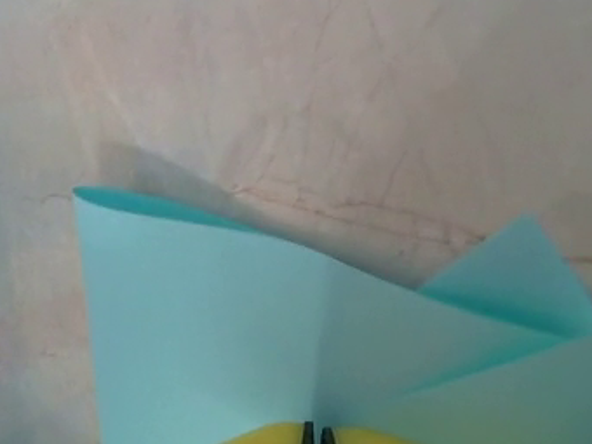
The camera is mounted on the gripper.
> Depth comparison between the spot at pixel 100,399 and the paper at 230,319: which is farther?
the spot at pixel 100,399
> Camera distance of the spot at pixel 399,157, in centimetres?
7.6 centimetres
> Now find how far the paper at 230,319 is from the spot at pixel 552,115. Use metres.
0.052 metres
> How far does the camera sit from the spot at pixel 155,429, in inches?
4.6 inches
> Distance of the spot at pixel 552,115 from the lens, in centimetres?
6.4 centimetres
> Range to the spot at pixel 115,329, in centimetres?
11.3 centimetres
